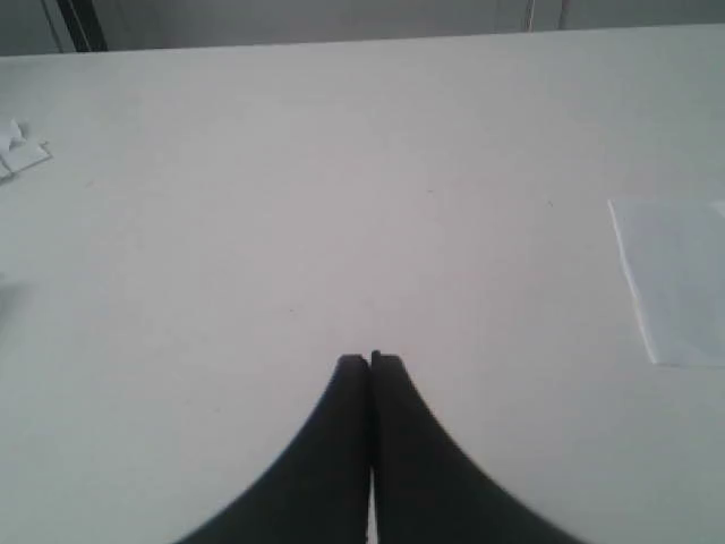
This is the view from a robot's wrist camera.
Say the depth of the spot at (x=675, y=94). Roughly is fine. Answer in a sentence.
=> The depth of the spot at (x=675, y=94) is 54 cm.
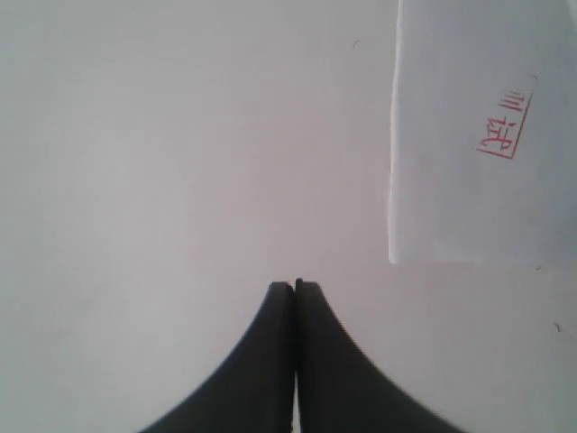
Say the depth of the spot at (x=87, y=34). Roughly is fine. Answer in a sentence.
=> The depth of the spot at (x=87, y=34) is 21 cm.
